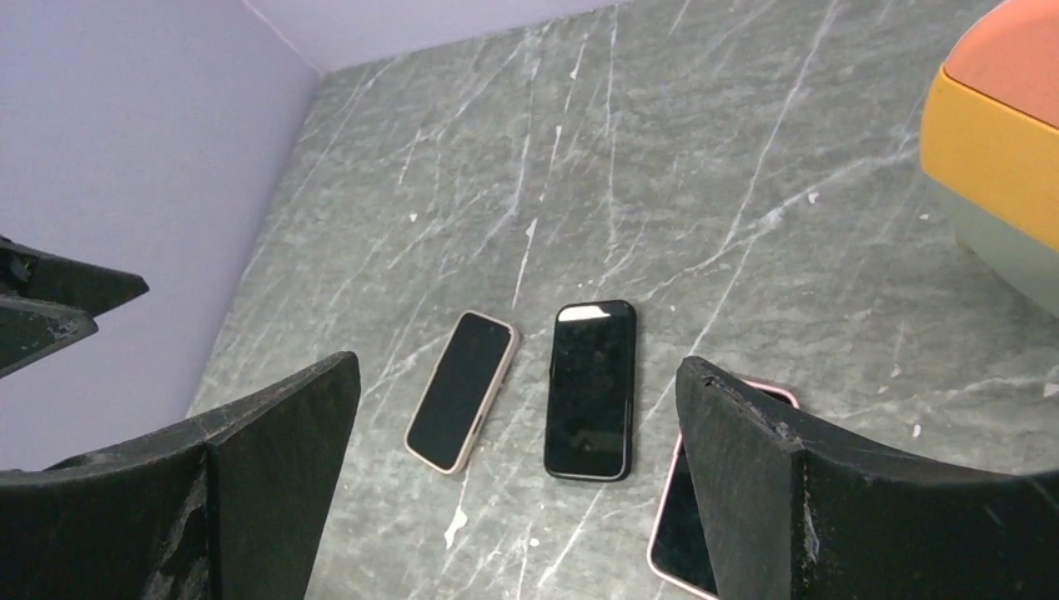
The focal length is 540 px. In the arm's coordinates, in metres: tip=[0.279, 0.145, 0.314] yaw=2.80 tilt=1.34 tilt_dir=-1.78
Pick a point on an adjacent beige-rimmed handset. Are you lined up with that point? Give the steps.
Adjacent beige-rimmed handset: pixel (678, 556)
Spot straight below the gripper: (745, 476)
Gap right in the picture ≈ -0.051 m
Gap up in the picture ≈ -0.053 m
Picture right, in the arm's axes = (cos(yaw), sin(yaw)) = (cos(2.80), sin(2.80)) = (-0.942, 0.335)
Picture up, in the arm's axes = (-sin(yaw), cos(yaw)) = (-0.335, -0.942)
Move = gap right × picture right + gap up × picture up = -0.051 × (-0.942, 0.335) + (-0.053) × (-0.335, -0.942) = (0.066, 0.033) m
New position = tip + move = (0.279, 0.145) + (0.066, 0.033) = (0.345, 0.178) m
Length of the move = √(0.066² + 0.033²) = 0.074 m
Lined up (within 0.02 m)? 0.074 ≥ 0.02, so no
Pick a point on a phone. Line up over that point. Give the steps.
Phone: pixel (472, 365)
Spot straight below the gripper: (745, 476)
Gap right in the picture ≈ -0.235 m
Gap up in the picture ≈ 0.114 m
Picture right, in the arm's axes = (cos(yaw), sin(yaw)) = (cos(2.80), sin(2.80)) = (-0.942, 0.335)
Picture up, in the arm's axes = (-sin(yaw), cos(yaw)) = (-0.335, -0.942)
Move = gap right × picture right + gap up × picture up = -0.235 × (-0.942, 0.335) + 0.114 × (-0.335, -0.942) = (0.183, -0.186) m
New position = tip + move = (0.279, 0.145) + (0.183, -0.186) = (0.462, -0.041) m
Length of the move = √(0.183² + (-0.186)²) = 0.261 m
Already lined up (within 0.02 m)? 0.261 ≥ 0.02, so no
